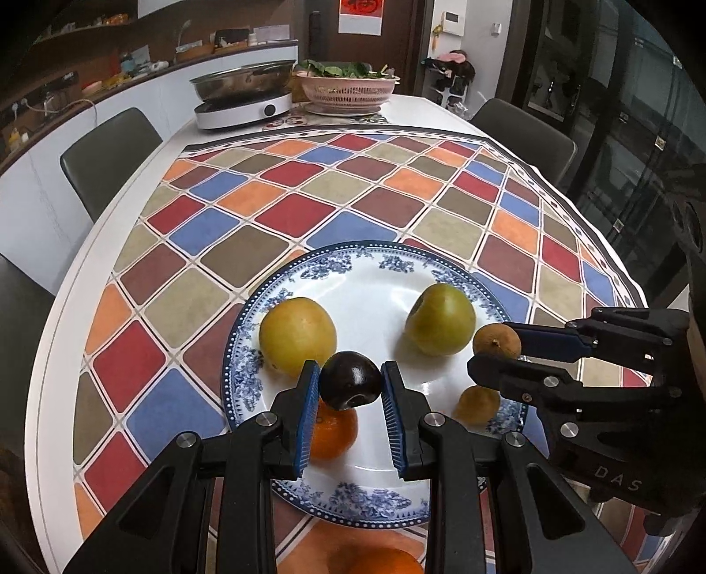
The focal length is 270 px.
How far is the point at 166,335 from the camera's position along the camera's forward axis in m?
0.19

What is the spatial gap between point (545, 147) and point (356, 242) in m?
0.63

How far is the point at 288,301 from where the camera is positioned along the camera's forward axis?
157 mm

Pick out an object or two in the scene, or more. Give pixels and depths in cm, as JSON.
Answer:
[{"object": "blue-patterned white plate", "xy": [353, 274], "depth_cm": 22.3}, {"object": "dark plum", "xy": [351, 386], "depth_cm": 10.8}, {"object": "green pear", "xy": [441, 319], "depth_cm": 15.8}, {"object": "small brown fruit", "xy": [479, 403], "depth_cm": 14.5}, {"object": "yellow pear", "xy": [297, 337], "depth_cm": 14.7}, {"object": "steel pan", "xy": [245, 94], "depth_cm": 43.4}]

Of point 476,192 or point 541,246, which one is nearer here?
point 541,246

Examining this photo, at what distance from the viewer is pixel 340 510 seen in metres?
0.12

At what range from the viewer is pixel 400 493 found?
0.12 m

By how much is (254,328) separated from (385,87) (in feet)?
1.93

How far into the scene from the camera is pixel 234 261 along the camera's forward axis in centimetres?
23.8

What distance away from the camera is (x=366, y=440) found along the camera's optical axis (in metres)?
0.15

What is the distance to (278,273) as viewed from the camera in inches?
8.34

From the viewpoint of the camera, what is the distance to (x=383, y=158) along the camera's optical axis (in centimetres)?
38.5

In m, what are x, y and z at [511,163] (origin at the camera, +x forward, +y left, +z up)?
(0.446, -0.341, 0.288)

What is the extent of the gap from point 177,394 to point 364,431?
13.5 centimetres

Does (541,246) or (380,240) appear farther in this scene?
(541,246)

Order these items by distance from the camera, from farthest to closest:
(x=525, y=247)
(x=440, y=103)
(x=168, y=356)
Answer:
1. (x=440, y=103)
2. (x=525, y=247)
3. (x=168, y=356)

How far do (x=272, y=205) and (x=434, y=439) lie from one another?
293 millimetres

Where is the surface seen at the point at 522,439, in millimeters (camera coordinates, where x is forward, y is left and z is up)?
(62, -52, -42)
